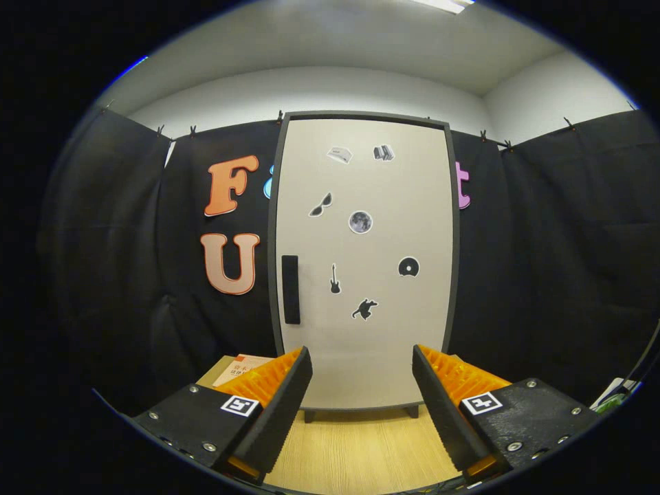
Pixel (429, 173) to the shoe cabinet seen at (365, 274), how far? Report lengths in inches. Digits only.
Answer: 10.6
Camera distance of the shoe cabinet seen at (365, 274)? Report lengths in inches. Digits only.
Answer: 16.4
Compare pixel (434, 117) with pixel (355, 352): which one is closer to the camera?
Answer: pixel (355, 352)
What is the true 3D distance from pixel (325, 368) to pixel (241, 328)? Report lengths in inches. Digits only.
Answer: 29.6
